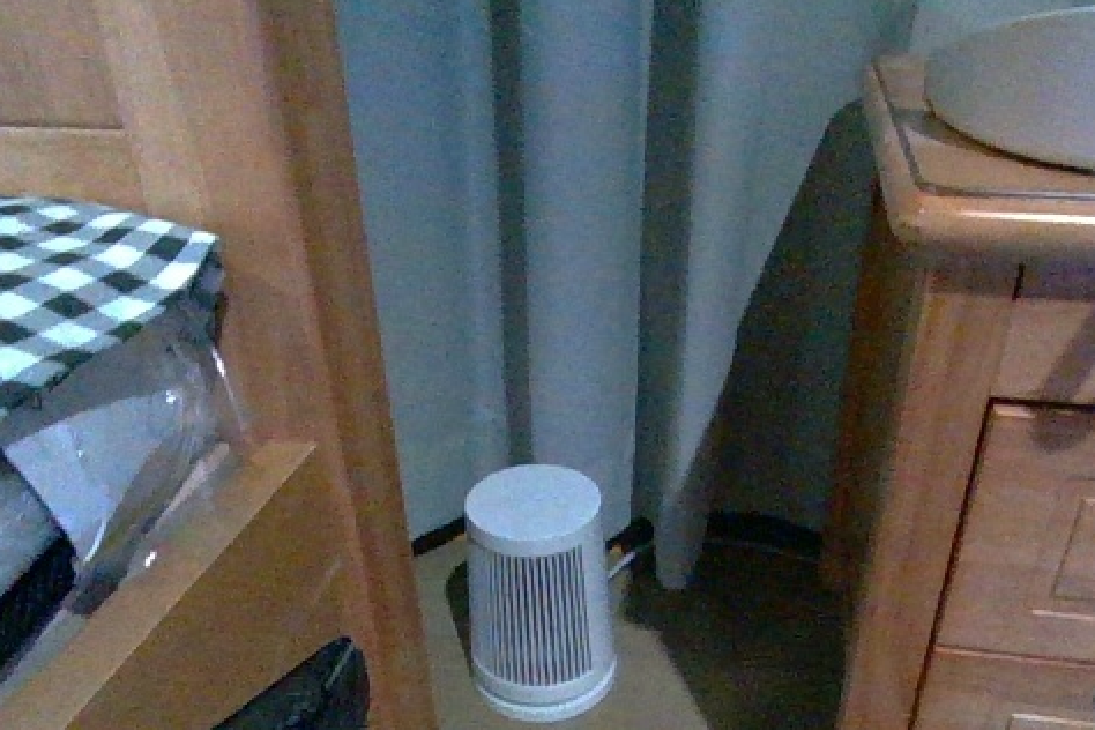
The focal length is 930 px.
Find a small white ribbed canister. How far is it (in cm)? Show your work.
Position in the image: (541, 594)
Edge pixels: (534, 464), (547, 723)
Size in pixels = √((547 − 534)² + (723 − 464)²) = 259 px
Actual size ≈ 22.9 cm
Depth = focal length × actual size / size in pixels = 930 × 22.9 / 259 = 82.2 cm
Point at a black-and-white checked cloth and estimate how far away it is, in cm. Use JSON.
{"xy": [26, 315], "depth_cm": 27.3}
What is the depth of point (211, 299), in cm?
33.8
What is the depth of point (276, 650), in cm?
36.1
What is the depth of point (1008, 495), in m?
0.44
